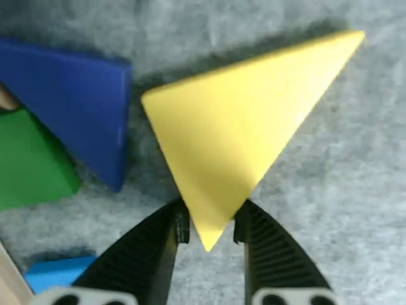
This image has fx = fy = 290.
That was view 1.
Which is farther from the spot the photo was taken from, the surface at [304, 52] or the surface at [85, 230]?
The surface at [85, 230].

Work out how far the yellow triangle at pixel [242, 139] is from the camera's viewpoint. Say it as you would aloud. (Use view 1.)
Ten centimetres.

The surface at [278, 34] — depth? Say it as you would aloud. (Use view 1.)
Nine centimetres.

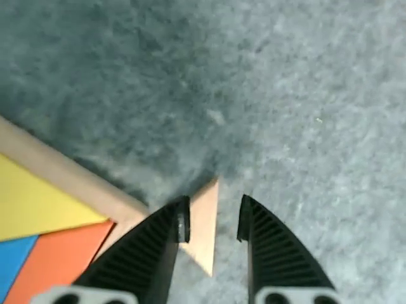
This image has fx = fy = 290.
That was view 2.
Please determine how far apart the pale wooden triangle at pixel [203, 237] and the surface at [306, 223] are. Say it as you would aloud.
Five centimetres.

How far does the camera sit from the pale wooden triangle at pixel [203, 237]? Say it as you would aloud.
Thirteen centimetres.

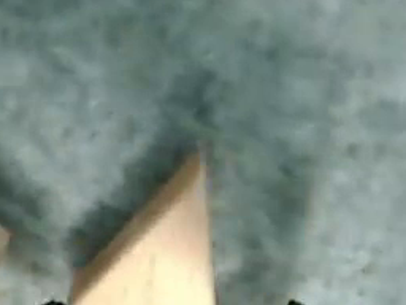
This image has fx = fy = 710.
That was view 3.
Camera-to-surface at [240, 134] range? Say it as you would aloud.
Eleven centimetres.

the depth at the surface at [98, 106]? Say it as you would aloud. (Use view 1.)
Nine centimetres.

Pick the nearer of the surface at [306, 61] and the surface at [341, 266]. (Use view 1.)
The surface at [306, 61].

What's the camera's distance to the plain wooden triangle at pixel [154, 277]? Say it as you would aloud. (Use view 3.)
Eleven centimetres.

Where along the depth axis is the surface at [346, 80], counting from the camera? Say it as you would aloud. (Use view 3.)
Eleven centimetres.

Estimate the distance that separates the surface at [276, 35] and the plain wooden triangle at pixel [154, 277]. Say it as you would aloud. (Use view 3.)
Four centimetres.

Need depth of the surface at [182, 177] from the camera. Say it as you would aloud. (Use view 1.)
Eleven centimetres.

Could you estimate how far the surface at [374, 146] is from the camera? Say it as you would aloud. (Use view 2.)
Fourteen centimetres.

